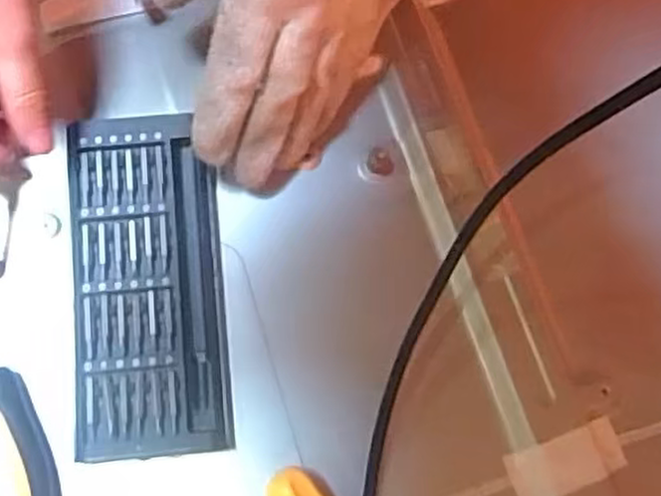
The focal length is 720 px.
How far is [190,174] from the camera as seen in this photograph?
1.101 feet

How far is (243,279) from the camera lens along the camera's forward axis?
1.118 ft

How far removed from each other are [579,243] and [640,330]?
1.90 inches

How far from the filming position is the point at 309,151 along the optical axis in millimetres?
350

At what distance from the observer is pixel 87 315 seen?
315 mm

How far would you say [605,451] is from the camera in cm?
32.9

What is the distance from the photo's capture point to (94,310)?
0.316 metres

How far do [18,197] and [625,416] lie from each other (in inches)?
11.86

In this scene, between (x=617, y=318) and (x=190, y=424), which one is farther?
(x=617, y=318)

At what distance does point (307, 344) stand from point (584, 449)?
0.131m

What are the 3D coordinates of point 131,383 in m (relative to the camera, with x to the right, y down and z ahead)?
(-0.086, 0.059, 0.310)

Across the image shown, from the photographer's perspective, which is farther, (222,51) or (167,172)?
(167,172)

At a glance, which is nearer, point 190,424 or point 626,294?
point 190,424

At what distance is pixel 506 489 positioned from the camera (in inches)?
12.74

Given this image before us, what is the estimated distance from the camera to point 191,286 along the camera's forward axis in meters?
0.325

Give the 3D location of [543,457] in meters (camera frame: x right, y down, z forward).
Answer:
(0.093, 0.092, 0.324)

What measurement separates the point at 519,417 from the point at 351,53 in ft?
0.598

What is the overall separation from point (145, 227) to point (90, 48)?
10.6 cm

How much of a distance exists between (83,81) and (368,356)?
0.644 feet

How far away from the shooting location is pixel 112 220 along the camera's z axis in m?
0.326

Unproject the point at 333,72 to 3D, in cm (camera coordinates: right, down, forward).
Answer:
(0.1, -8.1, 32.9)
